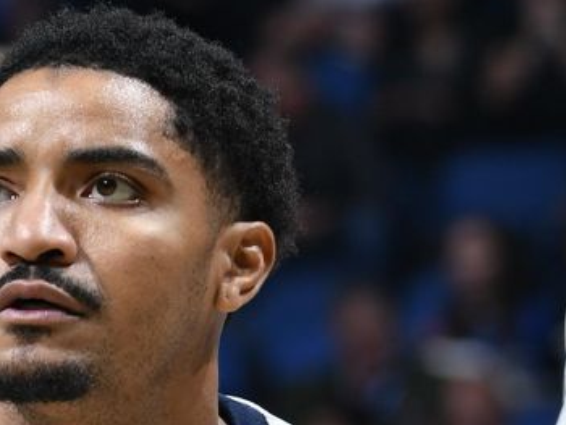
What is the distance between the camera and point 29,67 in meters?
5.02

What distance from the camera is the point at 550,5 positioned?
1678 centimetres

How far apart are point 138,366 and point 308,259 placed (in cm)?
1232

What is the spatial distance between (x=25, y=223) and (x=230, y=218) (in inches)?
17.7

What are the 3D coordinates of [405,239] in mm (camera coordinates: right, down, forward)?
(505, 114, 17010)

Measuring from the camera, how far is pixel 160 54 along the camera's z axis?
5.03 meters

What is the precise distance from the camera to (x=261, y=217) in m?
5.23

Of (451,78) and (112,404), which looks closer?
(112,404)

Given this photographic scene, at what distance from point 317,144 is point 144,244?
1163 cm

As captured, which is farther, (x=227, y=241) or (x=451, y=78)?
(x=451, y=78)

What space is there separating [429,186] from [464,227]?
2189 millimetres

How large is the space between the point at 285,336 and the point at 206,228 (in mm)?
11430

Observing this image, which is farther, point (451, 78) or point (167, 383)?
point (451, 78)

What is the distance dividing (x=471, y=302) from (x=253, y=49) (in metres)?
3.28

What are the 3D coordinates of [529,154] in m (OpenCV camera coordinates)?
(1.01, -0.24, 16.80)

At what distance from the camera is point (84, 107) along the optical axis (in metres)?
4.86

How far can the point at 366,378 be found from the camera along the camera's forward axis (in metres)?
14.8

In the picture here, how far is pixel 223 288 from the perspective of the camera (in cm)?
506

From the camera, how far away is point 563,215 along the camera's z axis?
52.4 ft

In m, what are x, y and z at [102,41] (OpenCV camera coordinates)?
(-0.22, -0.21, 5.01)

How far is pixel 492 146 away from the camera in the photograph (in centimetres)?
1703
